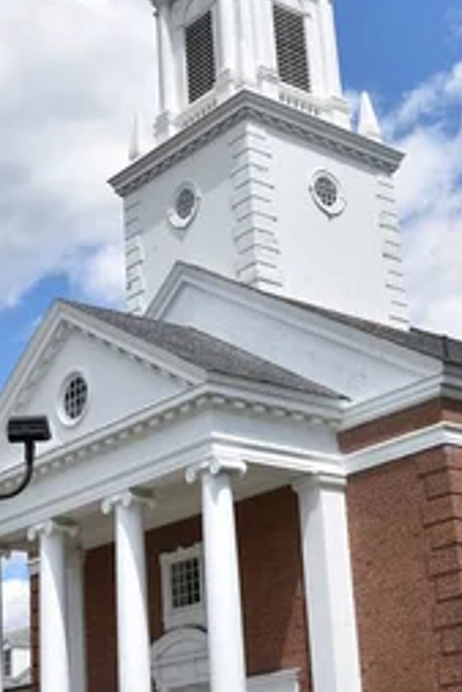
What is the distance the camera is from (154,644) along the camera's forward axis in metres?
31.8

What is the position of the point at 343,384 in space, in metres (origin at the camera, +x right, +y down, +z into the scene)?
(2.22, 0.76, 28.67)

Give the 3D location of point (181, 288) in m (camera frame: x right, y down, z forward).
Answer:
(-1.14, -1.33, 33.59)

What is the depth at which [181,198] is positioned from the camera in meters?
36.7

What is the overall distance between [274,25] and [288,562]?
1511cm

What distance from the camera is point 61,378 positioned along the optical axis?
103 ft

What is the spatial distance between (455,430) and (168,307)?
9665 millimetres

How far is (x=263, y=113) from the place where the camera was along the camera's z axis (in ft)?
114

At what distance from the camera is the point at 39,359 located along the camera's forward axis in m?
32.0

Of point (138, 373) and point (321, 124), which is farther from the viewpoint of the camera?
point (321, 124)

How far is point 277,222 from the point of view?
114 ft

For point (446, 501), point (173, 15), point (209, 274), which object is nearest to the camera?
point (446, 501)

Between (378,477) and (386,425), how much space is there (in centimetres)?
100

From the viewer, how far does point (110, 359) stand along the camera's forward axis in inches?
1159

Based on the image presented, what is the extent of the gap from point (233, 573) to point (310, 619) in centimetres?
217

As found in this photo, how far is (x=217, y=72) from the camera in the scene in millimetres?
36558

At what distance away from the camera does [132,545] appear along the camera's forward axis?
28.1m

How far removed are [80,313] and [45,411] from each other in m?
2.43

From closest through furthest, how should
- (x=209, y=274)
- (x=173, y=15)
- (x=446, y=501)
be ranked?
(x=446, y=501), (x=209, y=274), (x=173, y=15)

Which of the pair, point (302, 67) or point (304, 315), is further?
point (302, 67)

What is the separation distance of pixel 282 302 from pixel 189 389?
177 inches

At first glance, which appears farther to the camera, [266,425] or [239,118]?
[239,118]

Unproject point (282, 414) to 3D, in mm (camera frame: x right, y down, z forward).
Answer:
(988, 1300, 27529)
